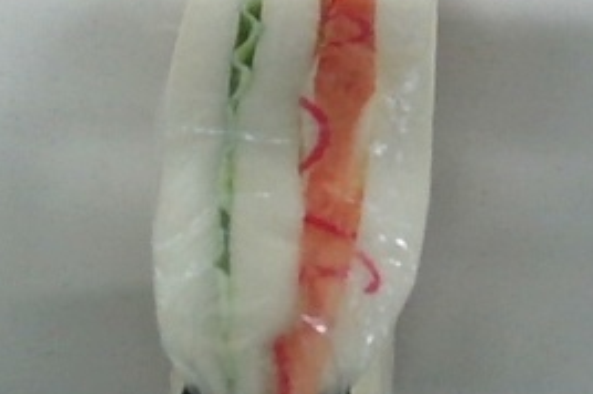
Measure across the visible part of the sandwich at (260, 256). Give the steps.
Physical span ≈ 4.0 cm
Edges: (151, 248), (417, 269)
Span in the image = √((417 - 151)² + (269 - 248)²) = 267 px
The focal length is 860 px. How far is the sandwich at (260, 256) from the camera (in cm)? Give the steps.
Distance = focal length · physical span / span in the image = 860 · 4.0 / 267 = 12.9 cm
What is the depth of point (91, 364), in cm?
23.3
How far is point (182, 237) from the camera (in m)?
0.128
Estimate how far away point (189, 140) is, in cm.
13.4
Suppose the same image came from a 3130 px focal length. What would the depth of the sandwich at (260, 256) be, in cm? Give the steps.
Distance = focal length · physical span / span in the image = 3130 · 4.0 / 267 = 46.9 cm
